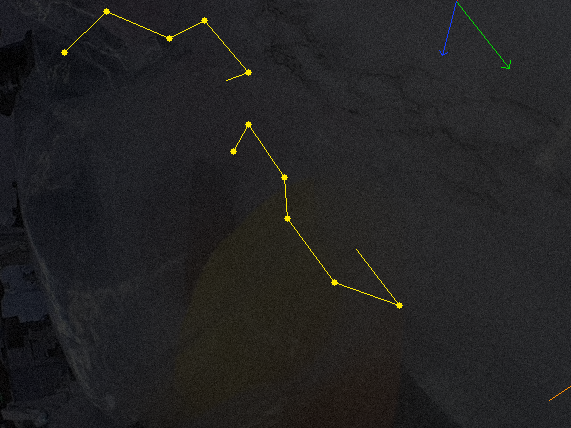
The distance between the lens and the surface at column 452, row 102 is 94 mm.
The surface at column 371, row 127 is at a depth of 118 mm.
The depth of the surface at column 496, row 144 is 84 mm.
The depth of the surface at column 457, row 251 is 96 mm.
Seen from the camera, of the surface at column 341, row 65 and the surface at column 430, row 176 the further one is the surface at column 341, row 65.
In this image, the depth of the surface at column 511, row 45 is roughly 74 mm.
